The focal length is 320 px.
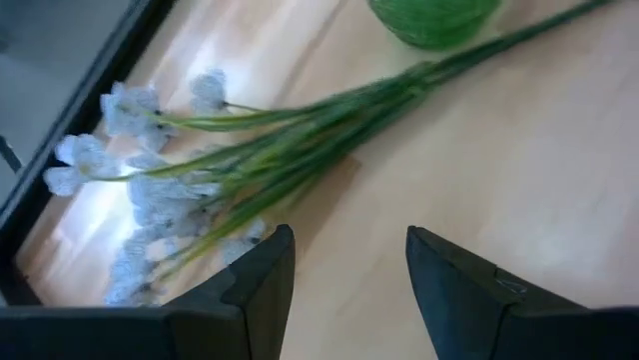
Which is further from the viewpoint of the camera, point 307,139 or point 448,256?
point 307,139

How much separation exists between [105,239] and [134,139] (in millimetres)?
74

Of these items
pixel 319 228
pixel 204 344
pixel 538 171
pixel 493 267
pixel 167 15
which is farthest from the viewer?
pixel 167 15

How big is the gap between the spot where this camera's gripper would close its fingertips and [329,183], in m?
0.072

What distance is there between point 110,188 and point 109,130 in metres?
0.047

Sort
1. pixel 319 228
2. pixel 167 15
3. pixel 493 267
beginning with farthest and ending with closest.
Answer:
1. pixel 167 15
2. pixel 319 228
3. pixel 493 267

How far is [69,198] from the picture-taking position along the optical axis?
0.812ft

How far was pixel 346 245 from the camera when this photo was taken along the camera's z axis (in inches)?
6.61

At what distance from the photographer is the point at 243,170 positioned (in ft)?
0.570

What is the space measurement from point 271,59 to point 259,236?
11.6cm

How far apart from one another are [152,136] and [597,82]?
25.5 centimetres

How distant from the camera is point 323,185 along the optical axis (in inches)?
7.07

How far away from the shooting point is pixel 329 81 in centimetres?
19.3

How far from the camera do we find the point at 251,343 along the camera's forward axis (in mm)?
63

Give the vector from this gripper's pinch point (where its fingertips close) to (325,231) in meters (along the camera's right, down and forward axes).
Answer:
(-0.008, 0.007, 0.064)

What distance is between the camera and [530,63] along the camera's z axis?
0.516 ft

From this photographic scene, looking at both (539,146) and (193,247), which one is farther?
(193,247)

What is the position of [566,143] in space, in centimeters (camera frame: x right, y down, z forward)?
(11.1, -1.8, 14.5)

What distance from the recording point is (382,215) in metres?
0.165

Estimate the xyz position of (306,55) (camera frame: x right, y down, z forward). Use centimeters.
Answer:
(-1.0, -8.0, 20.3)

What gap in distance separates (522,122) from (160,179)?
0.185 meters

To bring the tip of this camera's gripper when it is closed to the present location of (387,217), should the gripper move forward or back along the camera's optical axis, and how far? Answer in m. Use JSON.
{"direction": "forward", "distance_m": 0.055}

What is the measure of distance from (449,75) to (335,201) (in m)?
0.088

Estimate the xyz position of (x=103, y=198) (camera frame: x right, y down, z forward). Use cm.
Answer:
(-16.1, 1.1, 23.6)

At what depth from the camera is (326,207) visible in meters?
0.176

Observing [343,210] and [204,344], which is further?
[343,210]

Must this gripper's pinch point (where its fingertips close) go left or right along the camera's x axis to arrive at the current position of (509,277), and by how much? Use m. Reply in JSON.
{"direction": "right", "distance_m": 0.031}
